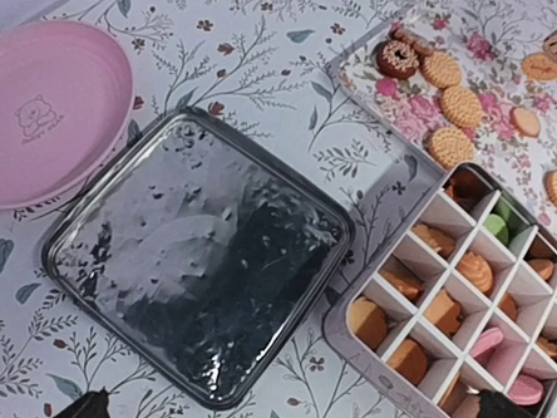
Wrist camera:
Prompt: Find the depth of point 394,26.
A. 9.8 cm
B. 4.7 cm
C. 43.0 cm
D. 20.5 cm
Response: C. 43.0 cm

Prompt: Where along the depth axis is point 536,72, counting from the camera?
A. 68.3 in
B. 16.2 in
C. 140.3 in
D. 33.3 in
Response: B. 16.2 in

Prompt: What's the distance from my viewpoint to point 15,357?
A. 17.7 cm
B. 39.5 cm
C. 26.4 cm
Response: C. 26.4 cm

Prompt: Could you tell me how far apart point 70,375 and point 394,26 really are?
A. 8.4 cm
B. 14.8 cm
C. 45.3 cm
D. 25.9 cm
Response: C. 45.3 cm

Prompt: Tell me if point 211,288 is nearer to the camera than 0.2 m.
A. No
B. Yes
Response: A. No

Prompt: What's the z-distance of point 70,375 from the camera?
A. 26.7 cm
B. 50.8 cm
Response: A. 26.7 cm

